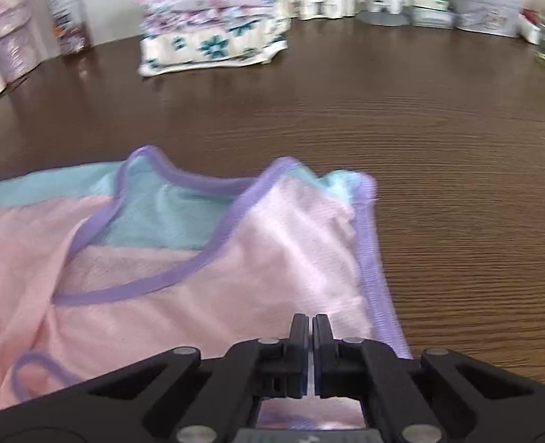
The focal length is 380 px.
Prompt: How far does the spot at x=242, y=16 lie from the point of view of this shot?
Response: Depth: 0.374 m.

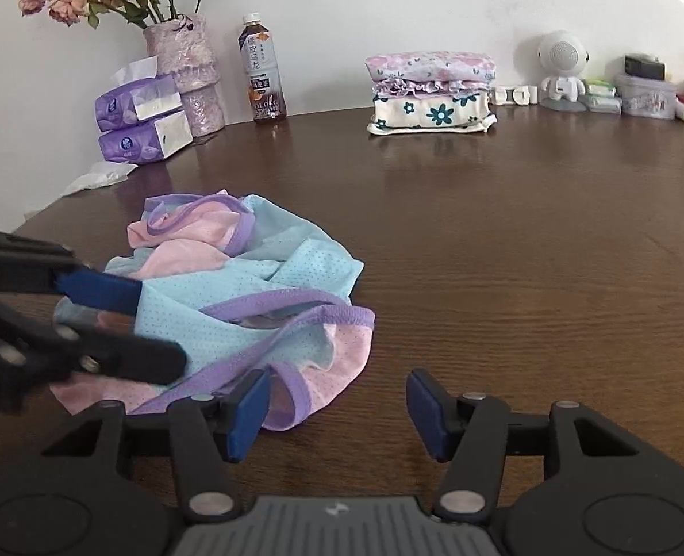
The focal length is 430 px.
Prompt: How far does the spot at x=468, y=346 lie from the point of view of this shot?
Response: Depth: 0.210 m.

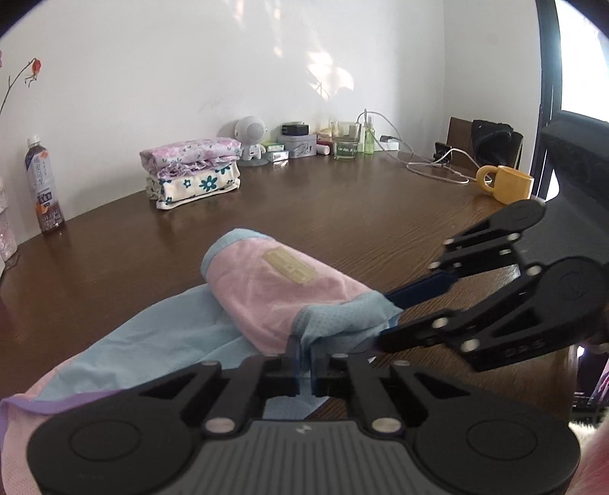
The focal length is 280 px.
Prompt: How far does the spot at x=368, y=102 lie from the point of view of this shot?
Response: Depth: 0.940 m.

